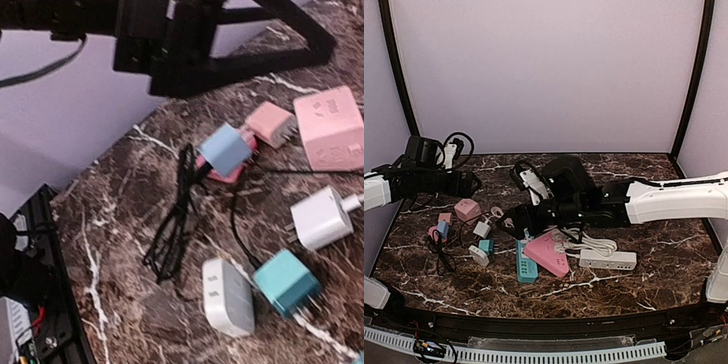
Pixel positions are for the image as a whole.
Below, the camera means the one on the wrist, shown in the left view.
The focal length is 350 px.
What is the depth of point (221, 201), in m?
0.382
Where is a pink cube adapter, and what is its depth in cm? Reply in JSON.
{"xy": [333, 128], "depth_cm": 29.4}
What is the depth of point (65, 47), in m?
0.437
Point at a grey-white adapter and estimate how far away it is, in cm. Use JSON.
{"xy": [228, 295], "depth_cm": 25.8}
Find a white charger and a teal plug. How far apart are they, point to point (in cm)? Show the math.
White charger: pixel (320, 217), depth ≈ 28.8 cm
Teal plug: pixel (286, 280), depth ≈ 27.7 cm
Gap in the image plane ≈ 6.0 cm
Depth gap = 28.8 - 27.7 = 1.1 cm
Distance = √(gap in the image plane² + depth gap²) = √(6.0² + 1.1²) = 6.1 cm
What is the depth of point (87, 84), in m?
0.493
